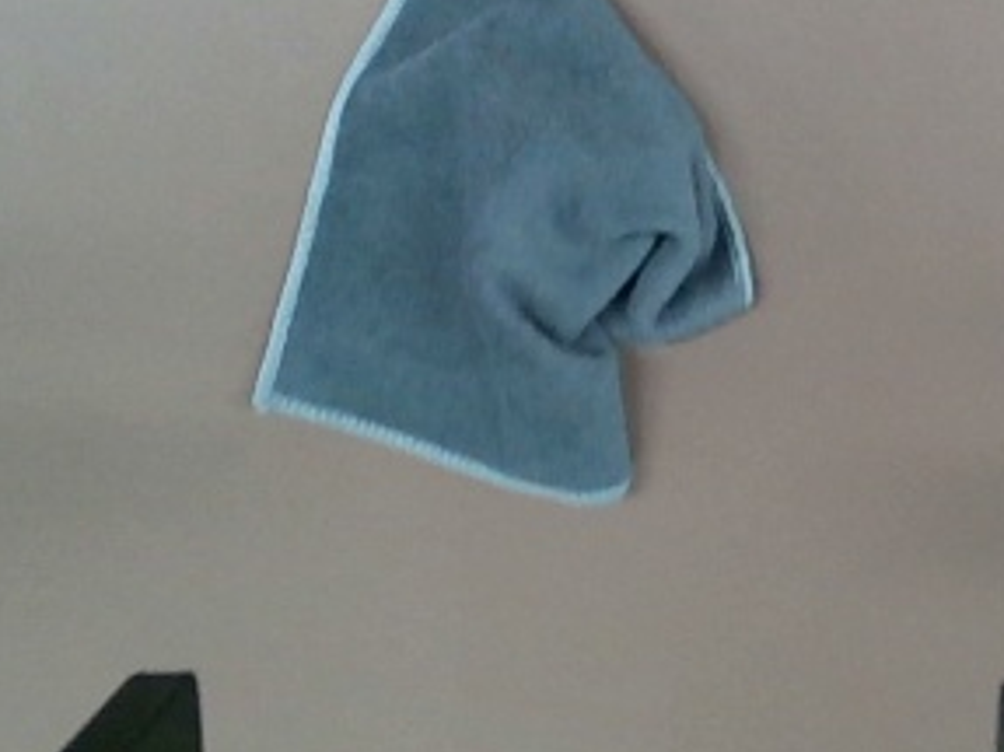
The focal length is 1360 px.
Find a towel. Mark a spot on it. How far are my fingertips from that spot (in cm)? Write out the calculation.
Where the fingertips would meet: pixel (612, 711), depth ≈ 16.4 cm
Towel: pixel (519, 211), depth ≈ 49.3 cm
Forward = object depth - fingertip depth = 49.3 - 16.4 = 32.9 cm
Right of the fingertips ≈ -5.5 cm
Down from the fingertips ≈ -6.2 cm
Total distance = √(forward² + right² + down²) = √(32.9² + (-5.5)² + (-6.2)²) = 33.9 cm
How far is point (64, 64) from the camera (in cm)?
53.5
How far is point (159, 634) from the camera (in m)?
0.57
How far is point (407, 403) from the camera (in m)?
0.55
